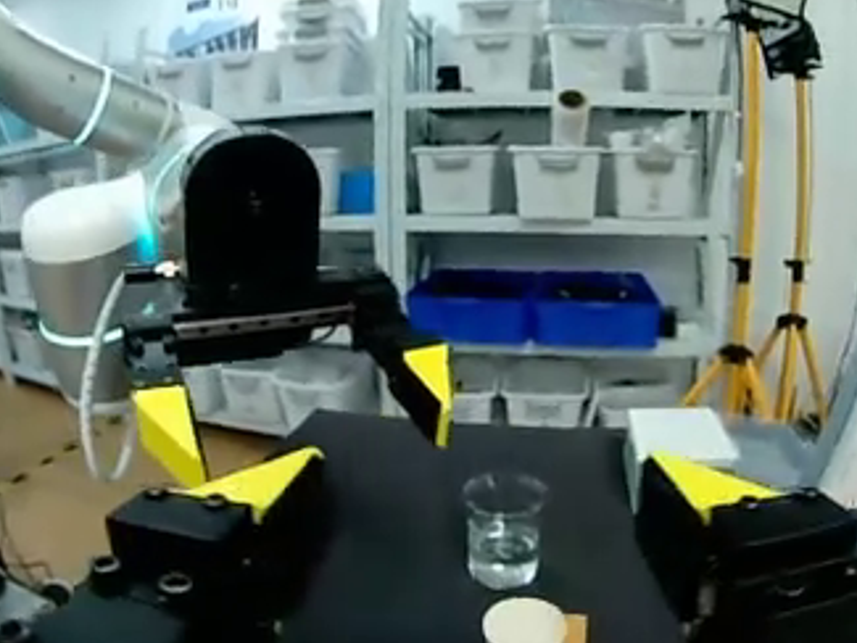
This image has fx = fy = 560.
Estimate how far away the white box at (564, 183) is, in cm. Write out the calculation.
Real size ~ 24.9 cm
Endpoints: (517, 182), (596, 185)
Size in pixels = sqrt((596 - 517)**2 + (185 - 182)**2) = 79 px
Depth = focal length * real size / size in pixels = 560 * 24.9 / 79 = 176.5 cm
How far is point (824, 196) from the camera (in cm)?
212.6
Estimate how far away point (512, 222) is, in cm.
183.2
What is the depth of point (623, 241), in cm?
233.1
